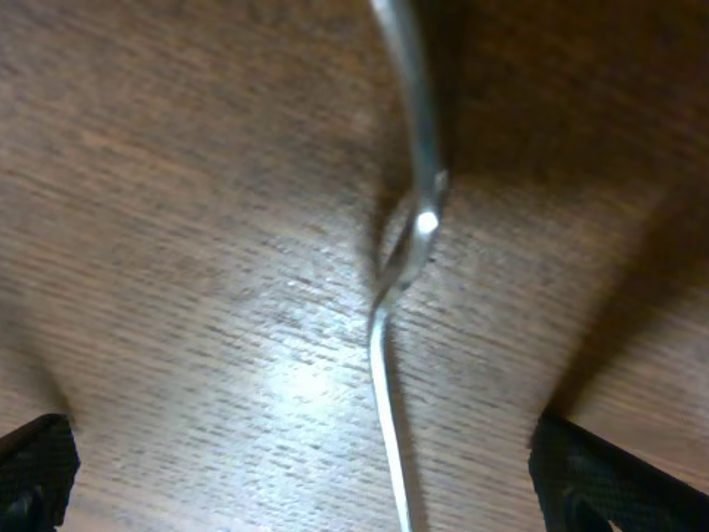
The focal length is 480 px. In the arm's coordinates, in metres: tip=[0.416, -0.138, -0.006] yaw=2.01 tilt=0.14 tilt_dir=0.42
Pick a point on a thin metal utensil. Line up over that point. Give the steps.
Thin metal utensil: at (405, 49)
Where the gripper would land: (296, 426)
Error right in the picture ≈ 0.013 m
Error up in the picture ≈ 0.071 m
Picture right, in the arm's axes = (cos(yaw), sin(yaw)) = (cos(2.01), sin(2.01)) = (-0.425, 0.905)
Picture up, in the arm's axes = (-sin(yaw), cos(yaw)) = (-0.905, -0.425)
Move = error right * picture right + error up * picture up = 0.013 * (-0.425, 0.905) + 0.071 * (-0.905, -0.425) = (-0.070, -0.018) m
New position = tip + move = (0.416, -0.138) + (-0.070, -0.018) = (0.346, -0.156) m
Length of the move = sqrt((-0.070)^2 + (-0.018)^2) = 0.072 m
Already lined up (within 0.02 m)? 0.072 >= 0.02, so no
